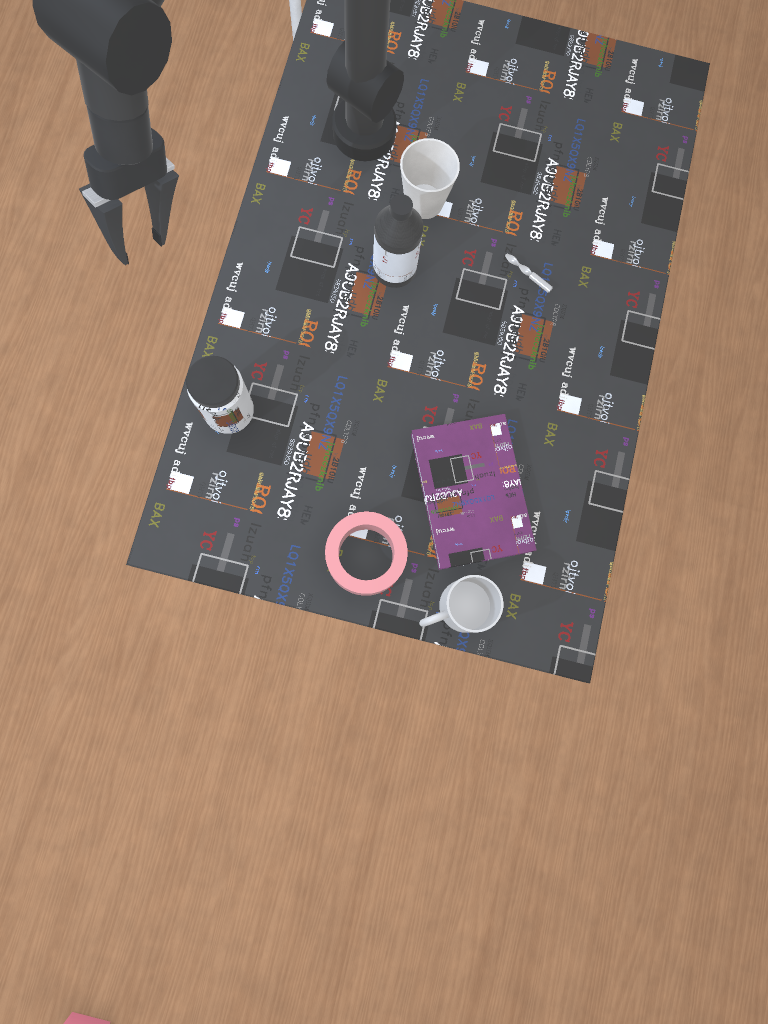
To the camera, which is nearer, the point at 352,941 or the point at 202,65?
the point at 352,941

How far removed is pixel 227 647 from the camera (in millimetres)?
1766

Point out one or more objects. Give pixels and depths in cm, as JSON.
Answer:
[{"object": "mug", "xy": [469, 605], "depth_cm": 99.2}]

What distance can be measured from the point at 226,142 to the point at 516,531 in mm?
1607

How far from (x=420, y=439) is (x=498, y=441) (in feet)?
0.37

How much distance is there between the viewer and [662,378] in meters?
1.94

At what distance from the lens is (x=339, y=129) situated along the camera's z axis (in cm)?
107.7

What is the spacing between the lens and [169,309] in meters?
1.91

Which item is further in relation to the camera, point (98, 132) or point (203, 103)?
point (203, 103)

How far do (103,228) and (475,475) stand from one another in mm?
560

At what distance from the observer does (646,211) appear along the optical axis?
3.655 ft

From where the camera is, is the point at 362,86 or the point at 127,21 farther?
the point at 362,86

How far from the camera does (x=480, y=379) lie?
41.51 inches

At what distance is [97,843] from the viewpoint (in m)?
1.68

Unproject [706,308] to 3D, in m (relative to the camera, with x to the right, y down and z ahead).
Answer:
(0.905, -0.571, 1.980)

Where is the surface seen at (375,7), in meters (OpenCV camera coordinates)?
(-0.010, -0.614, 0.860)

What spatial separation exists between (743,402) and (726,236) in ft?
1.63

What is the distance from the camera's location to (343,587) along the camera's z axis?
96.3 centimetres
